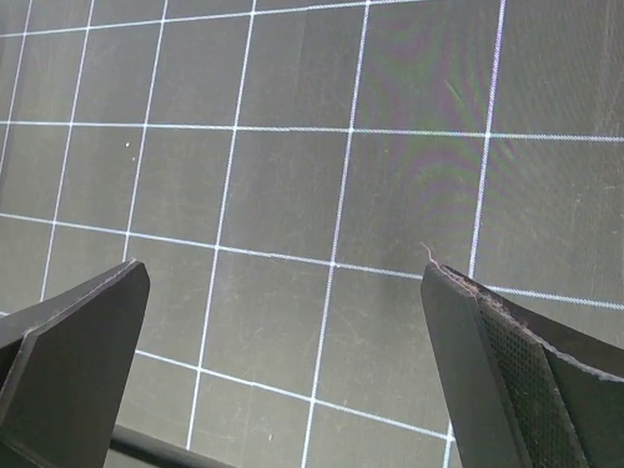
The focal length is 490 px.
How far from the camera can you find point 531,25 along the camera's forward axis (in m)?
0.350

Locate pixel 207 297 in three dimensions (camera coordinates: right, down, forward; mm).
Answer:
(-93, 56, 432)

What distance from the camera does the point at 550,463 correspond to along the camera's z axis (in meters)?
0.080

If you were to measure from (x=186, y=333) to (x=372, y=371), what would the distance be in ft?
0.562

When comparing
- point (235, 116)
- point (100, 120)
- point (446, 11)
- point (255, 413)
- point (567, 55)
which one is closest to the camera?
point (567, 55)

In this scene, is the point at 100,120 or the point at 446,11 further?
the point at 100,120

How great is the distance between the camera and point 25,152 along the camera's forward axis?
1.768 ft

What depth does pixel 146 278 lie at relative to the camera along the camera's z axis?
0.146 m

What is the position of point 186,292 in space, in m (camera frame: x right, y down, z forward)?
(-0.114, 0.053, 0.441)

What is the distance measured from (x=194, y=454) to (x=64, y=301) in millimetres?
373

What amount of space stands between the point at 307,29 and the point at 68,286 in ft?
1.147

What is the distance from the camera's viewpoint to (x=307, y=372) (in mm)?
392

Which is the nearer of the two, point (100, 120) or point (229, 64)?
point (229, 64)

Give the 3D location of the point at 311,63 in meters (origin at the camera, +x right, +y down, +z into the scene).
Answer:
(-0.001, -0.146, 0.413)

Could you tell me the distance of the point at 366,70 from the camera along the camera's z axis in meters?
0.394

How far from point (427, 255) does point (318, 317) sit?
0.323 feet

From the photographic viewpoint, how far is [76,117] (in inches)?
20.19

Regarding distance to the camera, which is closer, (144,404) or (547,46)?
(547,46)

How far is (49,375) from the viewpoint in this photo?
89 mm

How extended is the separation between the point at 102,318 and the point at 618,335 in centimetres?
32.0

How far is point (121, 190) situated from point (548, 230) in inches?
15.00

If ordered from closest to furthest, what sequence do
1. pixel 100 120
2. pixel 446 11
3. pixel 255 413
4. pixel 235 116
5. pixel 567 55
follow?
pixel 567 55 → pixel 446 11 → pixel 255 413 → pixel 235 116 → pixel 100 120

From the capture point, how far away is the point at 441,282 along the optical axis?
0.142m
